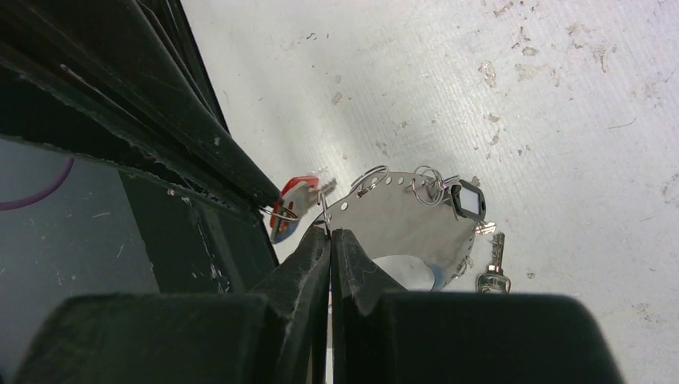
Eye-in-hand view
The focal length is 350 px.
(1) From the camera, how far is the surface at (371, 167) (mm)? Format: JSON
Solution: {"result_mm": 296}
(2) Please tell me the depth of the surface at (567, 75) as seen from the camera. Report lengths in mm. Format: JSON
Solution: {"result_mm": 254}
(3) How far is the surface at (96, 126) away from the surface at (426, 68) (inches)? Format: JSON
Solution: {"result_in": 10.2}
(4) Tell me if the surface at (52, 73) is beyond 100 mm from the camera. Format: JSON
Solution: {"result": false}
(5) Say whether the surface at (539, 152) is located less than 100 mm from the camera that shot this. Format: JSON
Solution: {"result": false}
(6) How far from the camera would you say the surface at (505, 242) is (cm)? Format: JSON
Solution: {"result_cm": 26.7}
